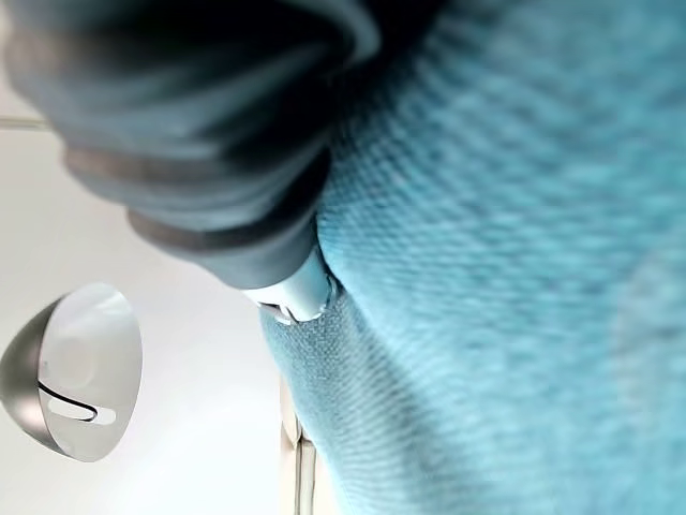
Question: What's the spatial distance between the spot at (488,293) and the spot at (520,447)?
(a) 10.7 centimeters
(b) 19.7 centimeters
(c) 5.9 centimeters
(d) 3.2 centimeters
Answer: (d) 3.2 centimeters

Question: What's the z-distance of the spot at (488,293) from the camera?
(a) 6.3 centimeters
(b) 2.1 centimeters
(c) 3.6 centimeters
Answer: (a) 6.3 centimeters

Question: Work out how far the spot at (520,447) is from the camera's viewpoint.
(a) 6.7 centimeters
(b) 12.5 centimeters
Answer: (a) 6.7 centimeters

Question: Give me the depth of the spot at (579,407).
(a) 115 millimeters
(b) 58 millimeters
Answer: (b) 58 millimeters

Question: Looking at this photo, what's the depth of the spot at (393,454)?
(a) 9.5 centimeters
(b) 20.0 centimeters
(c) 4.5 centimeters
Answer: (a) 9.5 centimeters

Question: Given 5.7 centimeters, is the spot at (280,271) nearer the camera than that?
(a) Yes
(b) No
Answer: (b) No

